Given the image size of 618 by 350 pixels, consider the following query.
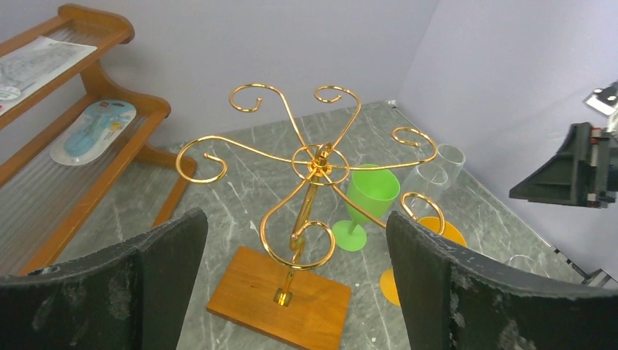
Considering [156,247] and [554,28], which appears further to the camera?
[554,28]

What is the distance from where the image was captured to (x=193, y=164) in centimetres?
66.3

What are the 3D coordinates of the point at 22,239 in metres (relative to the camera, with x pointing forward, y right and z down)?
(0.390, -0.359, 0.078)

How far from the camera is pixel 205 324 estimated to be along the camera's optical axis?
1.581 feet

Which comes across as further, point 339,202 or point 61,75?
point 339,202

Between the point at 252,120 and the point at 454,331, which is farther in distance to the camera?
the point at 252,120

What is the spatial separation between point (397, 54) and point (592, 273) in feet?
2.395

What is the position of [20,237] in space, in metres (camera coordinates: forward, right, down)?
(0.390, -0.361, 0.076)

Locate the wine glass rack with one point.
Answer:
(318,157)

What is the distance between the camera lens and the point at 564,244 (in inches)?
29.61

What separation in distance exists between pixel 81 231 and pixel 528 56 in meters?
0.987

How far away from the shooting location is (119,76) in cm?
58.3

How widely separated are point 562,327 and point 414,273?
0.060m

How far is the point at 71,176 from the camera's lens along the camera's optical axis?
44.2 centimetres

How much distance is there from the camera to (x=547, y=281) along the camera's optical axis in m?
0.068

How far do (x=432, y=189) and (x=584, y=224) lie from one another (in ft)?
1.487

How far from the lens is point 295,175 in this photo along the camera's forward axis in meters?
0.736

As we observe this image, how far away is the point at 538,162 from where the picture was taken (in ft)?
2.458
